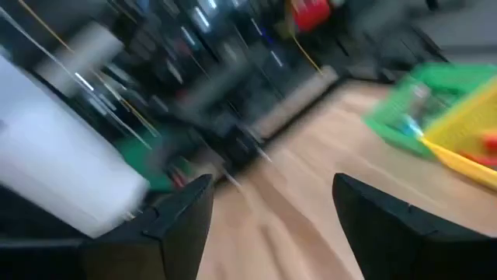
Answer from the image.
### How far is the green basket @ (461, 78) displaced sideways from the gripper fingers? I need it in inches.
12.0in to the right

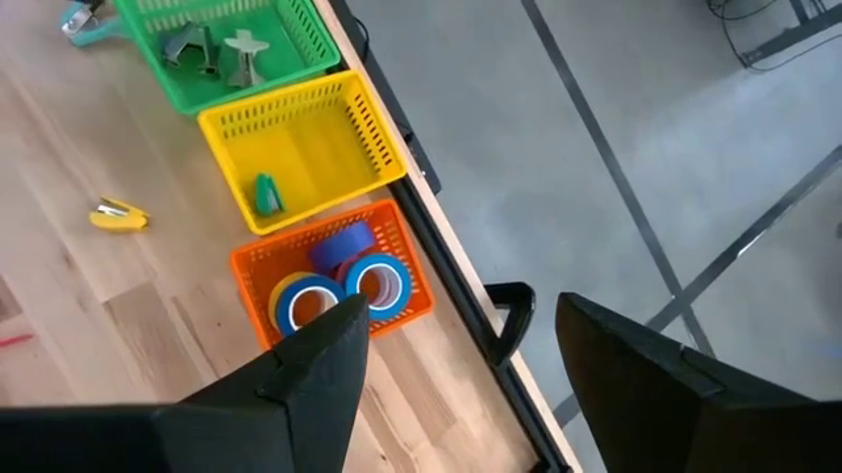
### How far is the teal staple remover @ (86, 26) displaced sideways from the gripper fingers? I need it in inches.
12.1in to the left

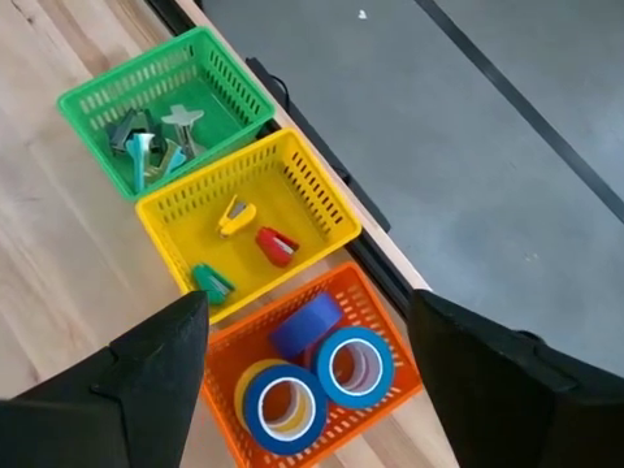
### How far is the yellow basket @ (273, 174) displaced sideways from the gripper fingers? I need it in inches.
0.5in to the left

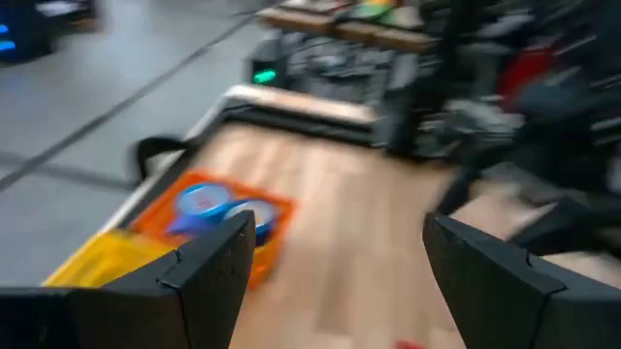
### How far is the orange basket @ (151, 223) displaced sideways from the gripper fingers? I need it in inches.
7.4in to the left

